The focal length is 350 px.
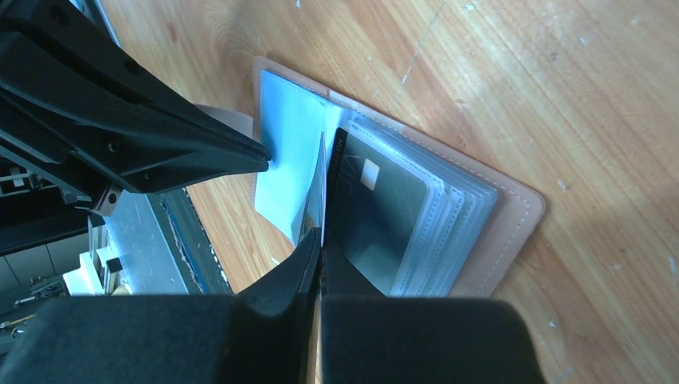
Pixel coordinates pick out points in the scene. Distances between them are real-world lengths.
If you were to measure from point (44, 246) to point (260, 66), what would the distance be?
4630 mm

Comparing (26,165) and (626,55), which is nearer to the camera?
(626,55)

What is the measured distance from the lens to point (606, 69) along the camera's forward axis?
0.091 metres

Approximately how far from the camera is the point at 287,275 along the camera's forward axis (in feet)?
0.298

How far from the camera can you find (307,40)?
169 millimetres

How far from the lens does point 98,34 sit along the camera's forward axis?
0.523ft

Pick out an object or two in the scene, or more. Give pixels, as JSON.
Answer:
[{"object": "clear sleeves", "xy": [452, 216]}]

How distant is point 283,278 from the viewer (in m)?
0.089

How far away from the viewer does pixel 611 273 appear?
0.101 meters

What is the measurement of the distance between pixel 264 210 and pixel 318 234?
0.343ft

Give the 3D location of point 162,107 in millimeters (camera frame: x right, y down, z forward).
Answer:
(-88, -42, 173)

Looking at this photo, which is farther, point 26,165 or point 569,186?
point 26,165

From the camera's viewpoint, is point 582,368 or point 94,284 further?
point 94,284

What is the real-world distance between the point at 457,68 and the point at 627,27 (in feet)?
0.150

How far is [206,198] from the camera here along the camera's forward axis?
31.1 cm

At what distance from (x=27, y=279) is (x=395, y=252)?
487.0 centimetres

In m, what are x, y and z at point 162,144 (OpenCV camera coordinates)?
(-0.093, -0.025, 0.185)

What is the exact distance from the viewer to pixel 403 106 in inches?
5.46
